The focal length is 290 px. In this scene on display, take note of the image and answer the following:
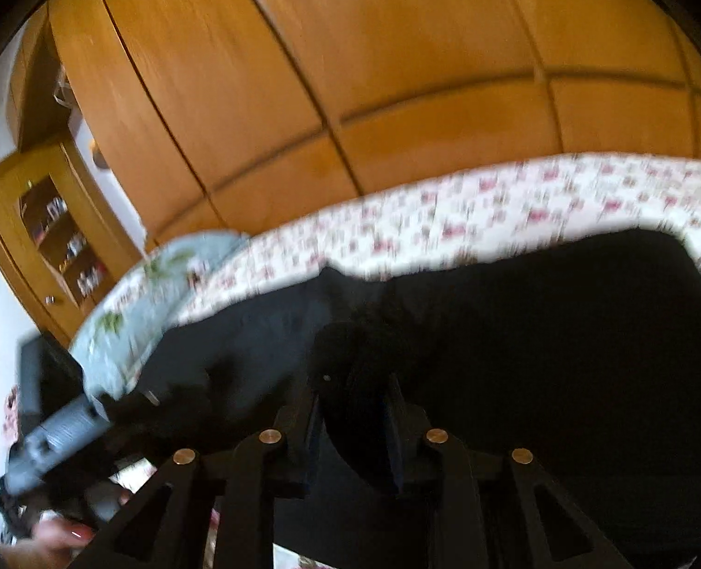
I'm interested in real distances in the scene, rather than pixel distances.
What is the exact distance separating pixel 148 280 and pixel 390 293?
572mm

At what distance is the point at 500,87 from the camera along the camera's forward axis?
0.32 meters

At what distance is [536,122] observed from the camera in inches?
13.11

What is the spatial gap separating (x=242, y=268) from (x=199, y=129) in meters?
0.36

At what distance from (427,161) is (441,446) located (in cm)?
47.8

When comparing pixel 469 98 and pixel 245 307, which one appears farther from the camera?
pixel 469 98

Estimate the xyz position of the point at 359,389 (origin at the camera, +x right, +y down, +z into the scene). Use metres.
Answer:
(0.003, 0.037, 0.096)

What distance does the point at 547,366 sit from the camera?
0.369ft

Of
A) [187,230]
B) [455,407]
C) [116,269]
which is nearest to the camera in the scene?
[455,407]

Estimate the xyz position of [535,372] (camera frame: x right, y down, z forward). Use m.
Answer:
(0.091, 0.042, 0.113)

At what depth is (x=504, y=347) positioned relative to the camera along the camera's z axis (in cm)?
13.1

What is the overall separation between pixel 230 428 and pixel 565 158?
53.2cm

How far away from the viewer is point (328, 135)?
1.549 ft

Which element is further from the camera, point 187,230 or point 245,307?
point 187,230

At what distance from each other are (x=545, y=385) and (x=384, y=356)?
8.4 centimetres

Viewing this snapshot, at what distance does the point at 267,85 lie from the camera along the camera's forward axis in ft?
1.40

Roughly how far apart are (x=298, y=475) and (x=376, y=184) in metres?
0.51

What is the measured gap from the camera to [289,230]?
1.753 ft

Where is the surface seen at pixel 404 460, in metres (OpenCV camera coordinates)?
(0.014, 0.046, 0.063)

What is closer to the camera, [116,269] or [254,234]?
[254,234]

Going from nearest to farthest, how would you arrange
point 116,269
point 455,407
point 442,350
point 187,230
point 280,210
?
point 455,407
point 442,350
point 280,210
point 187,230
point 116,269

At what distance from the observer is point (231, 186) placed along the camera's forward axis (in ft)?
1.98

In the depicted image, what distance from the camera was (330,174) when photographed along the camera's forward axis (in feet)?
1.73
